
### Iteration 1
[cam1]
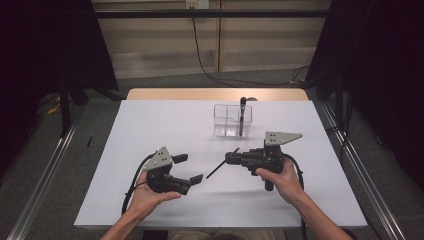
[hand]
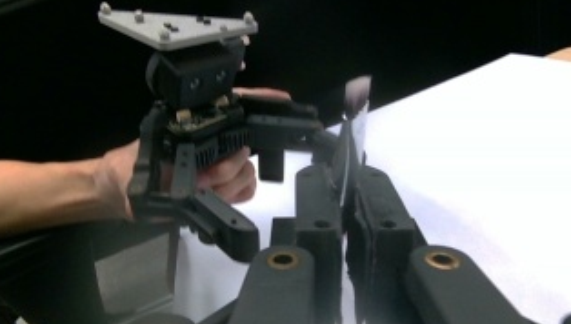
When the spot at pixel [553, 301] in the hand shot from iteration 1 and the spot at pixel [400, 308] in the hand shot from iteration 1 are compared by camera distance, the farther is the spot at pixel [553, 301] in the hand shot from iteration 1.

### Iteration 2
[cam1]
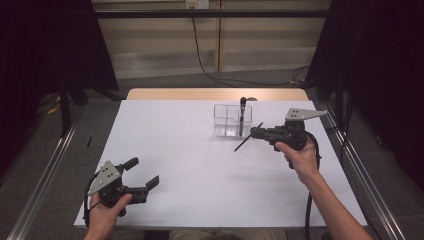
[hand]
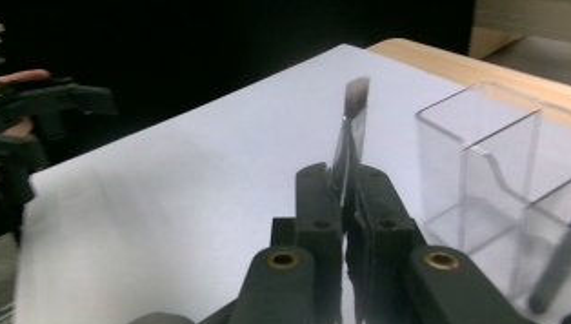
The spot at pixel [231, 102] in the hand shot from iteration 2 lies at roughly 56.3 cm from the camera.

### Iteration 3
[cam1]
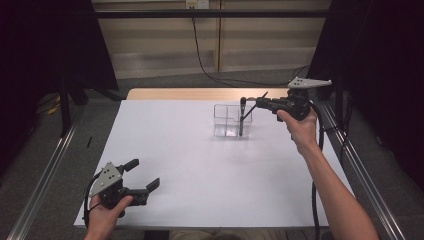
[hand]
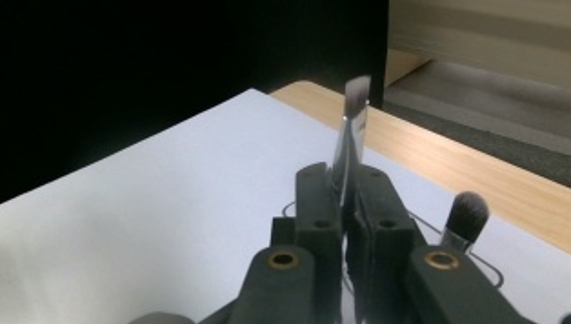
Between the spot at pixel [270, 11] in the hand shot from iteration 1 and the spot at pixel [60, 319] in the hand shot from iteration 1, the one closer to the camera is the spot at pixel [60, 319] in the hand shot from iteration 1.
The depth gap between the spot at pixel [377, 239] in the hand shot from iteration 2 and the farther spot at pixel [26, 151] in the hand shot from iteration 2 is 21.1 cm.
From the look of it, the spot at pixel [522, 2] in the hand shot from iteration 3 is 121.8 cm from the camera.
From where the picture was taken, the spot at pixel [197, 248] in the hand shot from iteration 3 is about 39.1 cm away.
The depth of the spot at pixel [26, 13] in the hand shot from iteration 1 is 83.5 cm.
